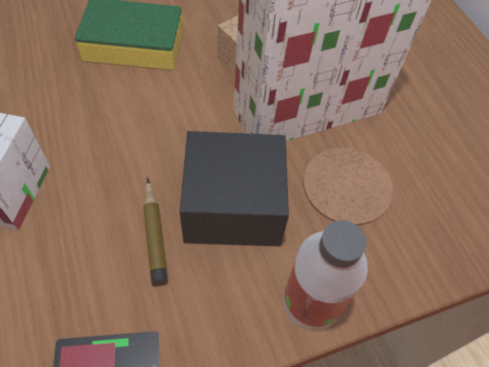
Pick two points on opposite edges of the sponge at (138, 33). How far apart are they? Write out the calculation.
Physical size ~ 11.7 cm
Edges: (78, 28), (180, 38)
Size in the image = sqrt((180 - 78)**2 + (38 - 28)**2) = 102 px
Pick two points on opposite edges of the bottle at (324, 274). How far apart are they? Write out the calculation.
Physical size ~ 4.9 cm
Edges: (294, 263), (359, 287)
Size in the image = sqrt((359 - 294)**2 + (287 - 263)**2) = 69 px
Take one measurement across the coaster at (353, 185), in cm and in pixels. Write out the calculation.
Physical size ~ 9.3 cm
Edges: (303, 178), (392, 192)
Size in the image = sqrt((392 - 303)**2 + (192 - 178)**2) = 90 px
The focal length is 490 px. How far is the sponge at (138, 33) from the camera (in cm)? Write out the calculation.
Distance from the camera = focal length * physical size / size in the image = 490 * 11.7 / 102 = 56.2 cm
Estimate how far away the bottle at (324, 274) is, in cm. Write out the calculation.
Distance from the camera = focal length * physical size / size in the image = 490 * 4.9 / 69 = 34.8 cm
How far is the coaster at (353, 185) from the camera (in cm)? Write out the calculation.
Distance from the camera = focal length * physical size / size in the image = 490 * 9.3 / 90 = 50.6 cm
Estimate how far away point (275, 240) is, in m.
0.457
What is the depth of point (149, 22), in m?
0.571
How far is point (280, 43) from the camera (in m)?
0.404
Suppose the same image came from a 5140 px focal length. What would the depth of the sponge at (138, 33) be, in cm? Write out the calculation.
Distance from the camera = focal length * physical size / size in the image = 5140 * 11.7 / 102 = 589.6 cm
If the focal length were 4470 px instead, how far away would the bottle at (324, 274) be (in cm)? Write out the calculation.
Distance from the camera = focal length * physical size / size in the image = 4470 * 4.9 / 69 = 317.4 cm
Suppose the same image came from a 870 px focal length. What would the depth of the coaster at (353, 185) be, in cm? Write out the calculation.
Distance from the camera = focal length * physical size / size in the image = 870 * 9.3 / 90 = 89.9 cm
